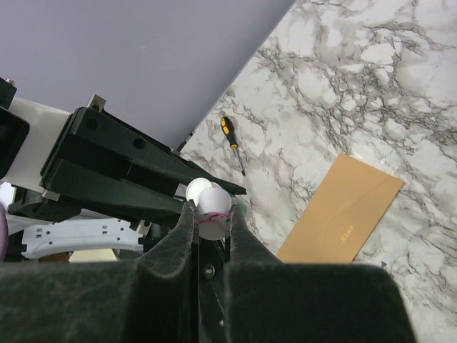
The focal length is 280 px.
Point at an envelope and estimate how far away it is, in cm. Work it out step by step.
Position in the image: (354, 194)
Opposite edges: (310, 201), (368, 237)
Apparent span = √((368 - 310)² + (237 - 201)²) = 68 px
Real span ≈ 10.7 cm
Depth = focal length × real span / apparent span = 280 × 10.7 / 68 = 44.1 cm
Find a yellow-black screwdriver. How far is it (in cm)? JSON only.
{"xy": [226, 123], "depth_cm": 64.9}
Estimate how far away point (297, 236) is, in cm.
48.7
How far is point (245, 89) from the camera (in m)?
0.67
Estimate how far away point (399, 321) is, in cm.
2.9
